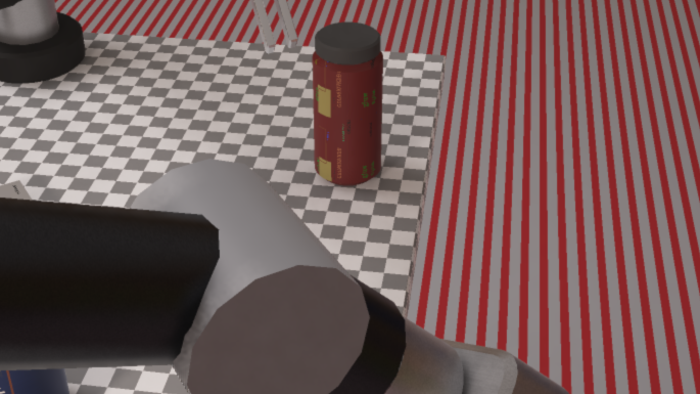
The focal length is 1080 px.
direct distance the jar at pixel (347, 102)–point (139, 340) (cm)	57.2
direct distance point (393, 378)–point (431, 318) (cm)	156.5
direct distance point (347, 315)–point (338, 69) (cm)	52.3
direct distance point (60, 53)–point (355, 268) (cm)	45.4
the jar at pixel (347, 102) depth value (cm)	92.2
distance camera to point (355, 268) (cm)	87.6
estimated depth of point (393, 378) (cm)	44.5
